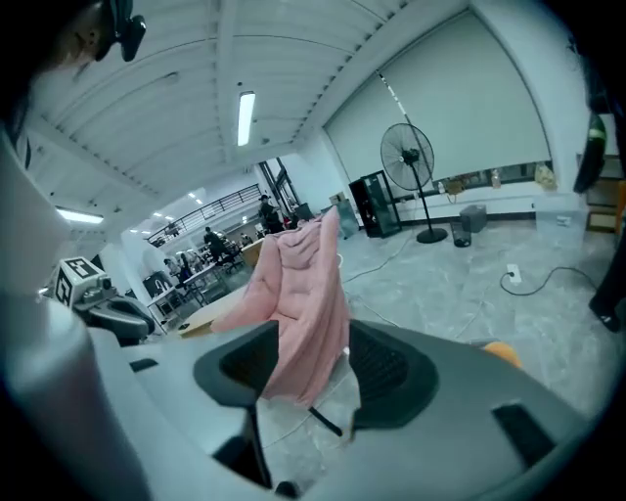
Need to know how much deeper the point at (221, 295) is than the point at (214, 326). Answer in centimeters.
The additional distance from the camera to the point at (221, 295), beyond the point at (214, 326), is 236 centimeters.
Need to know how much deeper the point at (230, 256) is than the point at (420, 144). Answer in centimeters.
The additional distance from the camera to the point at (230, 256), beyond the point at (420, 144), is 267 centimeters.
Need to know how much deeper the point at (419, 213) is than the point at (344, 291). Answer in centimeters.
The additional distance from the camera to the point at (419, 213), beyond the point at (344, 291), is 54 centimeters.
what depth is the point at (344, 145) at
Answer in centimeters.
The point at (344, 145) is at a depth of 274 centimeters.
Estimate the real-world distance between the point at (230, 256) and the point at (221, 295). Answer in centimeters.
Measured in 3D, the distance from the point at (230, 256) to the point at (221, 295) is 121 centimeters.
